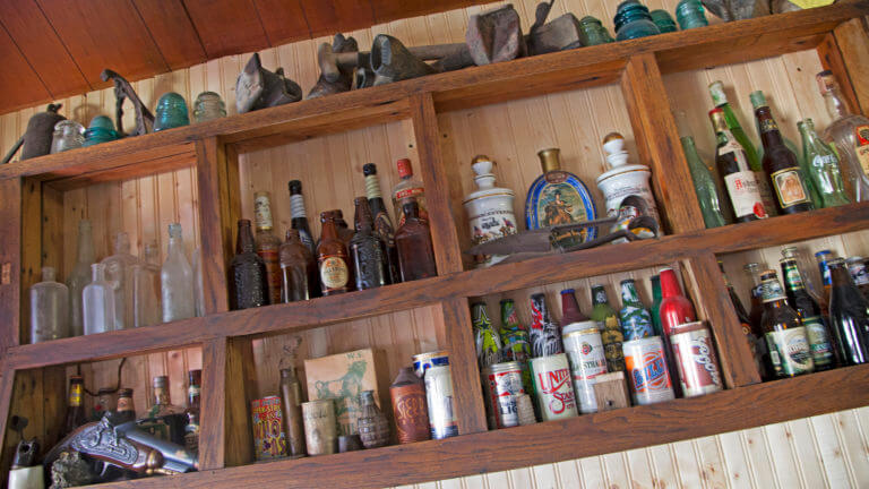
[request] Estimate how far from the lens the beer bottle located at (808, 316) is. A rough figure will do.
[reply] 139 cm
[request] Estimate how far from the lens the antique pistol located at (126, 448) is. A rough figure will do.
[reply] 135 cm
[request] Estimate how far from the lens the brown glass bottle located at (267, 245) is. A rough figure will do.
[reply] 150 cm
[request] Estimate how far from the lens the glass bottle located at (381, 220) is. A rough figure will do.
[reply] 151 cm
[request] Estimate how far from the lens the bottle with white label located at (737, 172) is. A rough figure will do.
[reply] 145 cm
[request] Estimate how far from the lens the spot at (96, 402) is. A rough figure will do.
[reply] 152 cm
